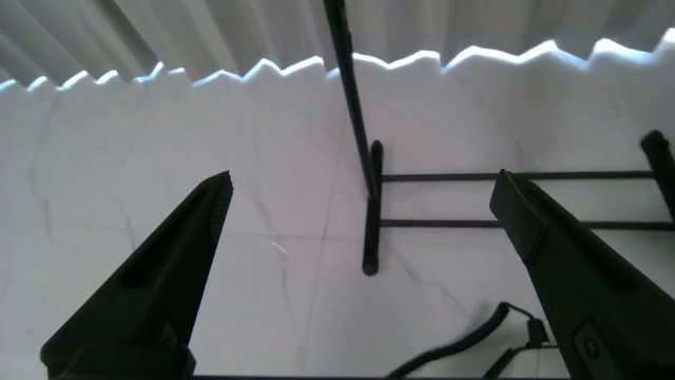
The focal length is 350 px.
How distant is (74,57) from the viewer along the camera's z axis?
1.395m

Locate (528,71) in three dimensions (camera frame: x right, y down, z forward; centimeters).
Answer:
(61.8, -38.2, 108.3)

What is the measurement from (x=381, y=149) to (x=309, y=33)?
0.517 metres

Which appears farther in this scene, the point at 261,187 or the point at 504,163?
the point at 261,187

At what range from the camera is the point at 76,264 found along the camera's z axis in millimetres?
1019

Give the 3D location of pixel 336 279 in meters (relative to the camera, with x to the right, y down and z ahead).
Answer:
(0.007, 0.218, 0.857)

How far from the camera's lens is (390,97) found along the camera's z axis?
44.46 inches

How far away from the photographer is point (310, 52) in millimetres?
1264

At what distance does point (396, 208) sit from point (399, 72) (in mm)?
523

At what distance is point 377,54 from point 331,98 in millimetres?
239

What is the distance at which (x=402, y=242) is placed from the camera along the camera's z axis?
87.4 cm

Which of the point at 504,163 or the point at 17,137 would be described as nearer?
the point at 504,163

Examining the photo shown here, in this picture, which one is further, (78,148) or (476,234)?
(78,148)

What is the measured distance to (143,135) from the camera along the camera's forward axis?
1252 mm

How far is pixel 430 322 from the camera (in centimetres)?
76.4

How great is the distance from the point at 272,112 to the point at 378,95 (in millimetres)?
365

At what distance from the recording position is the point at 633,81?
0.990 m

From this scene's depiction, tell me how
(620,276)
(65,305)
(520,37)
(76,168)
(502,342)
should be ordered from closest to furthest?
1. (620,276)
2. (502,342)
3. (65,305)
4. (520,37)
5. (76,168)

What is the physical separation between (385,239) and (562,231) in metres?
0.729

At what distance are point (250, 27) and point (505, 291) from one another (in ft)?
3.733

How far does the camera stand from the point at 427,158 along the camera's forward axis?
0.988 metres

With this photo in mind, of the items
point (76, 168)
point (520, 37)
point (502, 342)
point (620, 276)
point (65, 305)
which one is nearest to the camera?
point (620, 276)

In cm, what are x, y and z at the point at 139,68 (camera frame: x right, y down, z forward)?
(-79.5, -50.7, 140.3)
